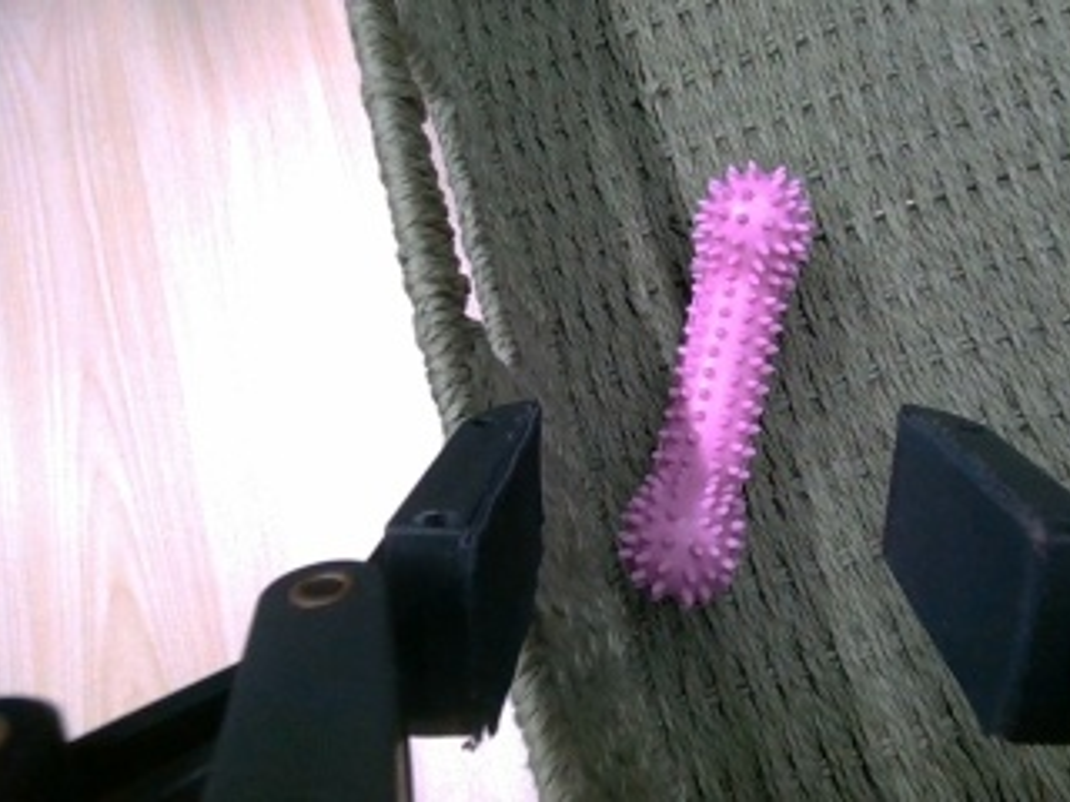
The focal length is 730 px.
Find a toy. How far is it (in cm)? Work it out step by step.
Pixel: (717, 439)
Opposite edges: (669, 595), (768, 172)
Size in pixels = √((768 − 669)² + (595 − 172)²) = 434 px
Real size ≈ 11.3 cm
Distance from the camera = focal length × real size / size in pixels = 730 × 11.3 / 434 = 19.0 cm
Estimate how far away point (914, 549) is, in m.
0.098
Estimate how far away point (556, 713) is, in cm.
9.7
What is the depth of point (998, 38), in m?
0.248
